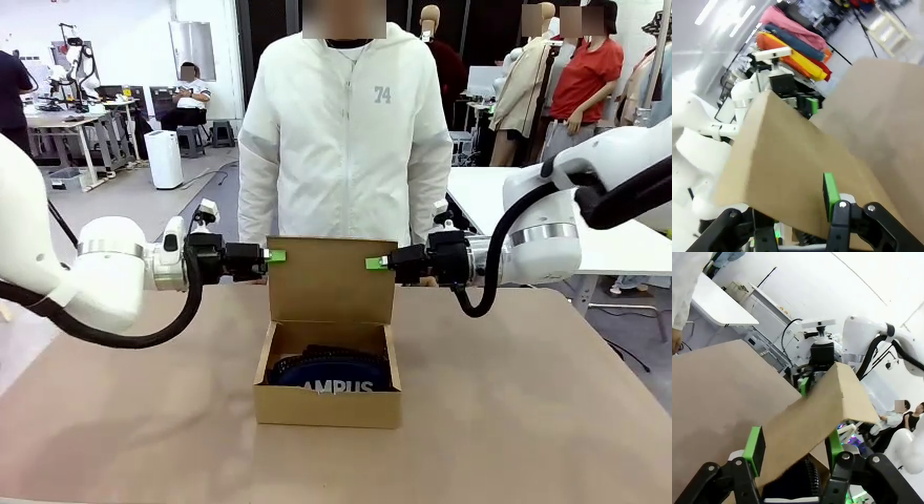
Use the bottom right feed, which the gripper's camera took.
Distance of the spot at 703,429 from the lens (m)? Tell me briefly. Somewhere near 0.33m.
Distance of the spot at 702,460 from the lens (m)? Tell me briefly. Somewhere near 0.28m.
Distance of the spot at 732,268 from the lens (m)? Tell me briefly. Somewhere near 3.38m.
Distance of the spot at 776,299 from the lens (m)? Tell me briefly. Somewhere near 3.57m.
Distance of the spot at 720,308 from the lens (m)? Tell me briefly. Somewhere near 0.90m.
Distance of the spot at 909,293 from the lens (m)? Tell me briefly. Somewhere near 3.42m.
Estimate, in the real 3D scene, the distance from the spot at 909,293 to the spot at 776,299. [m] Tell me briefly. Straight line: 2.91m.
what is distance of the spot at 923,277 to the camera
[m] Answer in a sentence. Its depth is about 3.26m.
